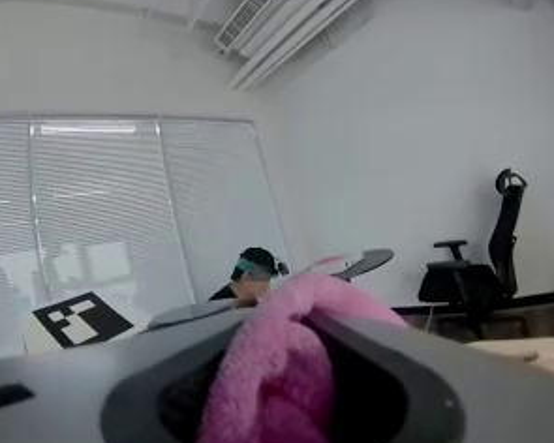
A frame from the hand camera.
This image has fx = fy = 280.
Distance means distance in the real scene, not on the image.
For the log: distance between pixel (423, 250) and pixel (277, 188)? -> ~1.57 meters
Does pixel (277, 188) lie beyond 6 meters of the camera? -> no
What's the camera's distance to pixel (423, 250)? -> ~2.06 meters
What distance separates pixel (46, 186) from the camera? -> ~1.74 meters
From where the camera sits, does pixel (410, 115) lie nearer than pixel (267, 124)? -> yes
